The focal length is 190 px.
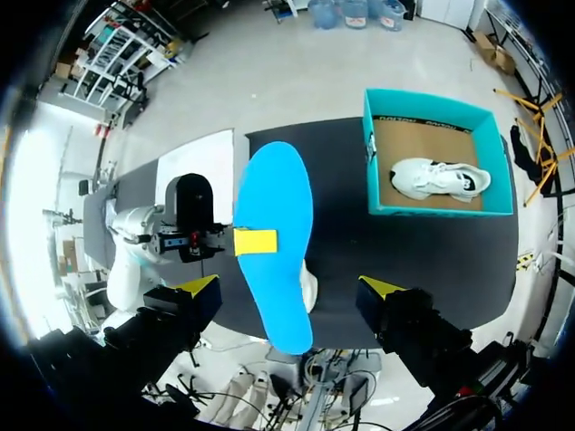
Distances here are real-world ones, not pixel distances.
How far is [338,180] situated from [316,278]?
11.01 inches

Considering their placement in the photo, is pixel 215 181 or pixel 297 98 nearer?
pixel 215 181

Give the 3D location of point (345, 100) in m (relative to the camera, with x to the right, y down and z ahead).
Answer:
(0.454, -0.902, 1.256)

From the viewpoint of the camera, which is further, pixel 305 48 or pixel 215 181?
pixel 305 48

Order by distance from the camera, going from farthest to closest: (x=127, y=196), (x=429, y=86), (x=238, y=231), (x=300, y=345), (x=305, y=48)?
(x=305, y=48)
(x=429, y=86)
(x=127, y=196)
(x=300, y=345)
(x=238, y=231)

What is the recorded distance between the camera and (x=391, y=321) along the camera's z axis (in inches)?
2.56

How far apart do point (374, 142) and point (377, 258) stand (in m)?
0.301

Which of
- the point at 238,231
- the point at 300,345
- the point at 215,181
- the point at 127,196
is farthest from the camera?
the point at 127,196

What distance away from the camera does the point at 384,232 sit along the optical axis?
466 millimetres

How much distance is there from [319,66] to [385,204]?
5.146 feet

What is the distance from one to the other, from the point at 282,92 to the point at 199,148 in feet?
4.028

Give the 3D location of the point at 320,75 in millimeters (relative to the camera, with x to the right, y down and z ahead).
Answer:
(282, -1209, 1322)

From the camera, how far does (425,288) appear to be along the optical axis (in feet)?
1.357

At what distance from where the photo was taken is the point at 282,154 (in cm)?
18.9

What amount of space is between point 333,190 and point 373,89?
0.291m

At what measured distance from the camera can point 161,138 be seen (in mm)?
1922

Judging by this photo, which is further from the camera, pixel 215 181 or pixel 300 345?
pixel 215 181

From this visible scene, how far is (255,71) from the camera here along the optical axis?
152.7 centimetres

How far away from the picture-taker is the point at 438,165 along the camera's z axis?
0.335 meters

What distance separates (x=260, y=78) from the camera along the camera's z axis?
1.500 metres

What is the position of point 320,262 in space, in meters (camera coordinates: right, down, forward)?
(0.091, 0.129, 0.517)

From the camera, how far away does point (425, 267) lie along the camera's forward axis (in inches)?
16.52

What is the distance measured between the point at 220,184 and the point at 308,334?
1.474 feet
